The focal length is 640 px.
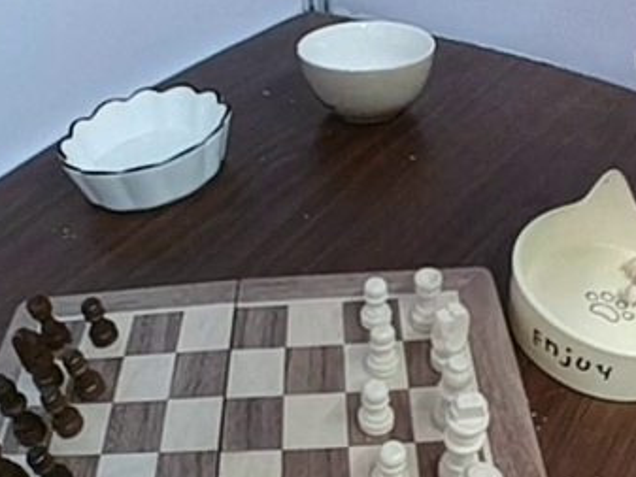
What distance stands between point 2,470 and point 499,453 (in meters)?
0.225

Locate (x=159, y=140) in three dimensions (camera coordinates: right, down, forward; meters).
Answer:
(-0.139, -0.087, 0.544)

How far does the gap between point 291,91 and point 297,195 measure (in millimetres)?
183

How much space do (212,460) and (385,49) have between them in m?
0.419

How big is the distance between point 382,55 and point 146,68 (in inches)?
10.70

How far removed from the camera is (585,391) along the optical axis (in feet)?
0.996

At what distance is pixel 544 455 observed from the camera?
279 mm

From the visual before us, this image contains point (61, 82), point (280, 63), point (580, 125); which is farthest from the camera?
point (280, 63)

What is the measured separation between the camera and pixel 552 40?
677 mm

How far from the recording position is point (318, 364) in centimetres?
30.7

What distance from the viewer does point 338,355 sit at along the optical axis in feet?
1.023

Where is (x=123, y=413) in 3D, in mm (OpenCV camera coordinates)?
(-97, 84, 294)

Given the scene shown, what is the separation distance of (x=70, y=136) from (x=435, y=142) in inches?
11.83

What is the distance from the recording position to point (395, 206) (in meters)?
0.448

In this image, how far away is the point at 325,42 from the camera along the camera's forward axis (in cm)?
55.7

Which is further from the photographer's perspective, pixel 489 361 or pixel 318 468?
pixel 489 361

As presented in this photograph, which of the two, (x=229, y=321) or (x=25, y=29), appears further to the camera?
(x=25, y=29)

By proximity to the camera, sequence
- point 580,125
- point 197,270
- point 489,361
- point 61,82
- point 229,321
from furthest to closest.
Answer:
point 61,82 > point 580,125 > point 197,270 > point 229,321 > point 489,361

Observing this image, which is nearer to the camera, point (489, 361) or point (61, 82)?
point (489, 361)

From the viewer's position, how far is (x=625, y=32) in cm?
61.3

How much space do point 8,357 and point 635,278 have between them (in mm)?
372

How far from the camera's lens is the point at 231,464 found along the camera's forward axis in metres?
0.266

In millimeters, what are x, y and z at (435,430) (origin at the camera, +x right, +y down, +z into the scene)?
(52, 86, 271)
